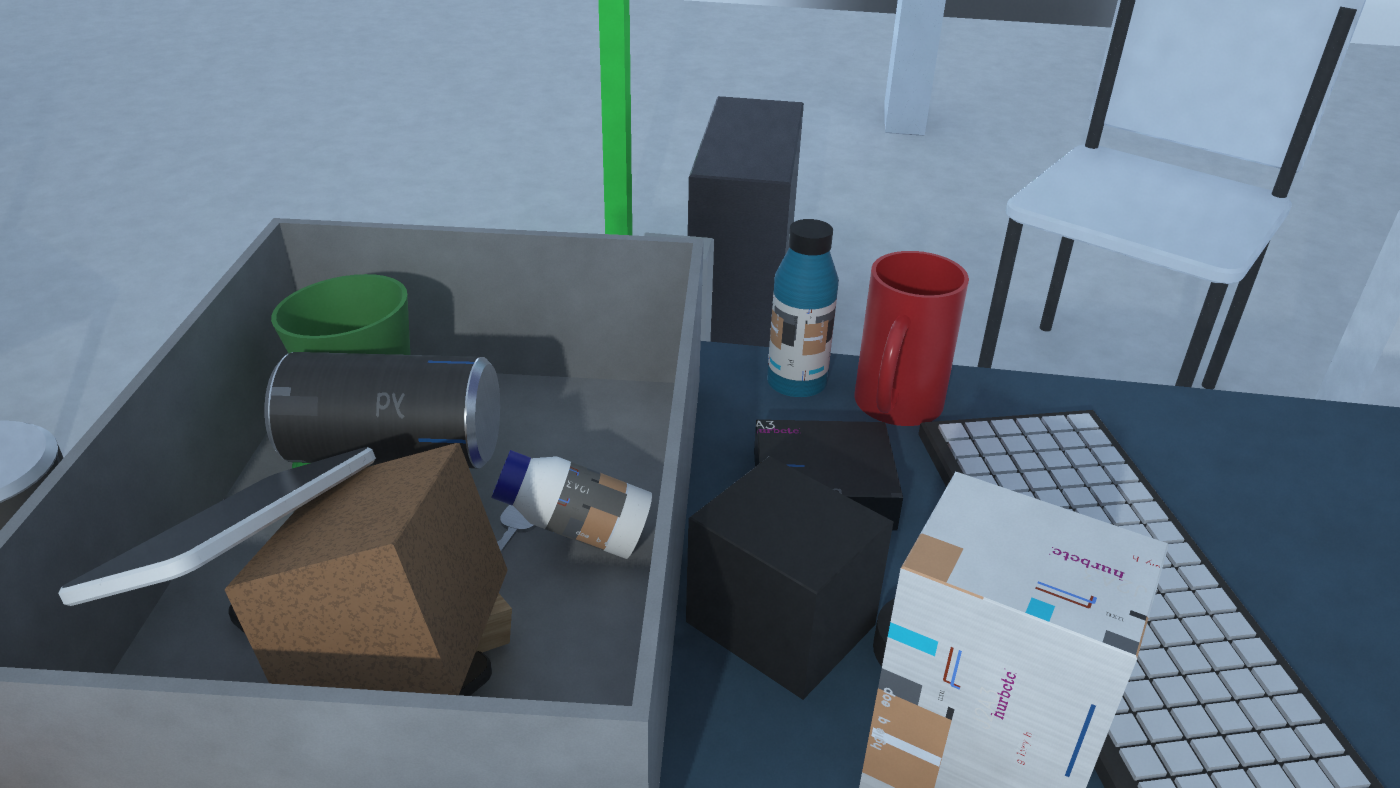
[INFO] lens-to-can seen at [381, 405] distance: 59 cm.
[INFO] shallower of pixel [1228, 227] and pixel [740, 665]: Pixel [740, 665].
[INFO] viewer distance to the box seen at [785, 573]: 52 cm.
[INFO] viewer distance to pixel [1265, 726]: 53 cm.
